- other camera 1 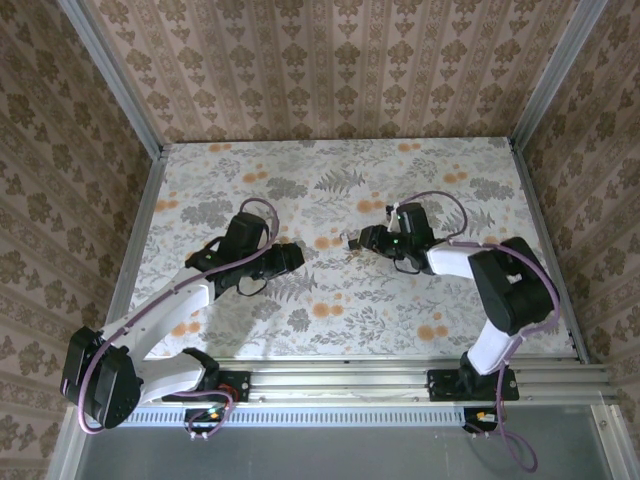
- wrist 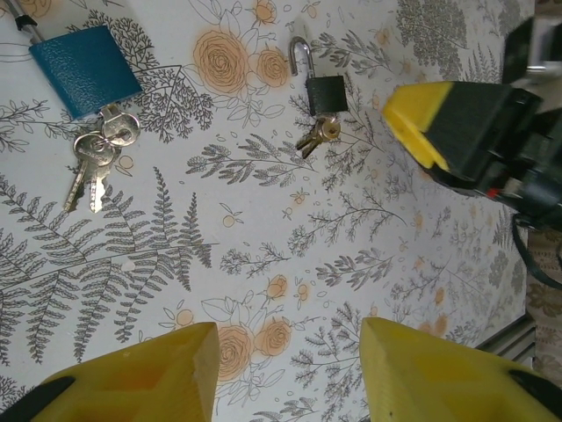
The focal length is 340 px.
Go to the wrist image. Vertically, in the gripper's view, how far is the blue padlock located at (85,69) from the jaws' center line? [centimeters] 6.2 centimetres up
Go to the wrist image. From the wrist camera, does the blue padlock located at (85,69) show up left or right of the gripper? left
